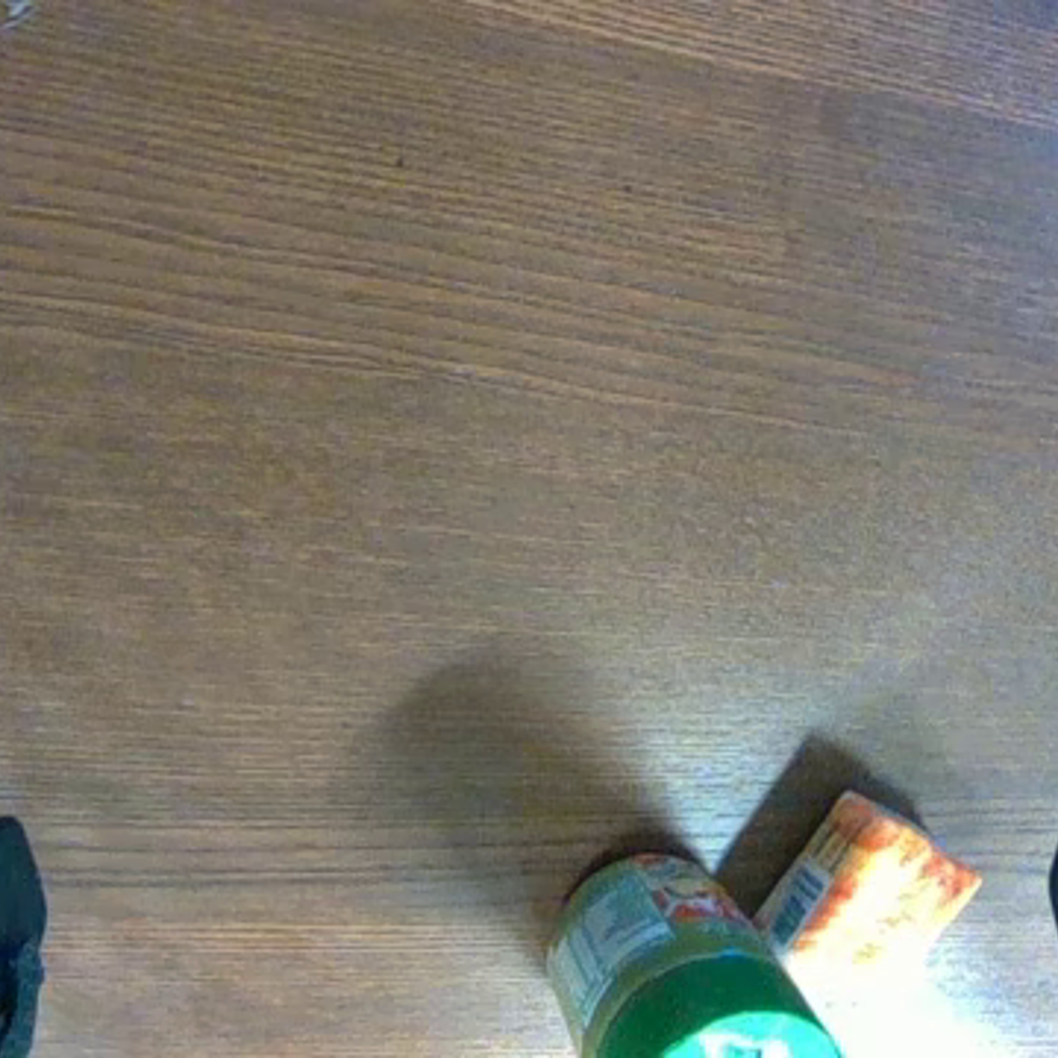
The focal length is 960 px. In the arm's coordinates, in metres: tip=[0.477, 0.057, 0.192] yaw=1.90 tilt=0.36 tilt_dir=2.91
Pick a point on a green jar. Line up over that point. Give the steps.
Green jar: pixel (671, 983)
Going straight down, the gripper lands at: (389, 543)
Error right in the picture ≈ 0.071 m
Error up in the picture ≈ -0.113 m
Picture right, in the arm's axes = (cos(yaw), sin(yaw)) = (cos(1.90), sin(1.90)) = (-0.323, 0.946)
Picture up, in the arm's axes = (-sin(yaw), cos(yaw)) = (-0.946, -0.323)
Move = error right × picture right + error up × picture up = 0.071 × (-0.323, 0.946) + (-0.113) × (-0.946, -0.323) = (0.084, 0.104) m
Goal = tip + move = (0.477, 0.057) + (0.084, 0.104) = (0.561, 0.161) m
Distance to move = √(0.084² + 0.104²) = 0.134 m
Lined up before moving (within 0.02 m)? 0.134 ≥ 0.02, so no
